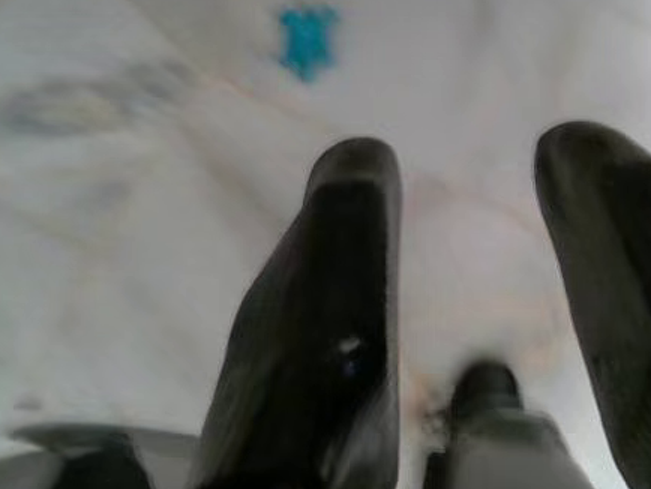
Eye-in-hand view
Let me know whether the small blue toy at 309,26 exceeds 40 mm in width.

yes

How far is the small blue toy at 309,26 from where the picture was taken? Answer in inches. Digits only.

28.5

